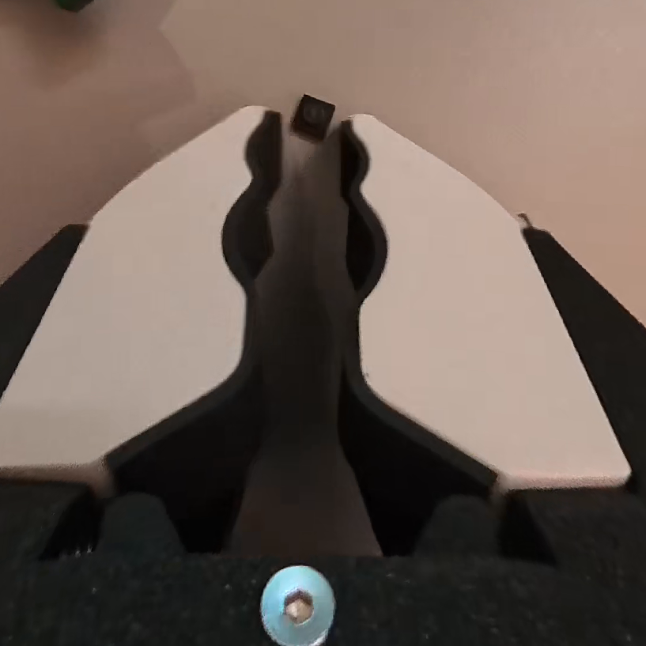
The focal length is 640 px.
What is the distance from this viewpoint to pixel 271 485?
0.151m

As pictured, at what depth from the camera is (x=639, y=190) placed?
0.142 metres

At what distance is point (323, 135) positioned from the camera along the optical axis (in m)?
0.140

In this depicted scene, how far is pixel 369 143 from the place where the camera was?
0.357 ft

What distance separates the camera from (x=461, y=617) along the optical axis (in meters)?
0.056

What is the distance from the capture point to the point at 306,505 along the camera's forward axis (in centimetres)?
15.2

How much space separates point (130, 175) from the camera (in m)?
0.142

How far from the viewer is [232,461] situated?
0.079m

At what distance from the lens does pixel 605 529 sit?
6.6 centimetres
